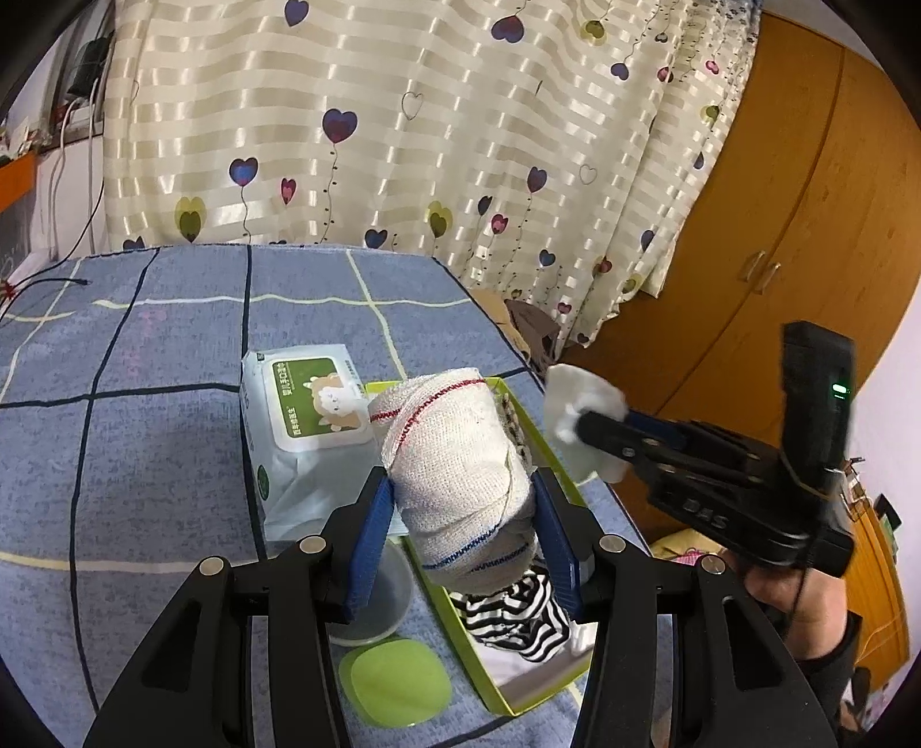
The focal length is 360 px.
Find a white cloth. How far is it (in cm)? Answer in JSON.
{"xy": [465, 502], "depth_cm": 9.9}
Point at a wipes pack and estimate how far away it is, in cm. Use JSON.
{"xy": [311, 442], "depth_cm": 19.4}
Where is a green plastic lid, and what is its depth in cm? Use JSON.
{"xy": [398, 684], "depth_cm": 12.4}
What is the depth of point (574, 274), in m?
0.904
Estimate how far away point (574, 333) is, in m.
1.040
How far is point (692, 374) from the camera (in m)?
0.830
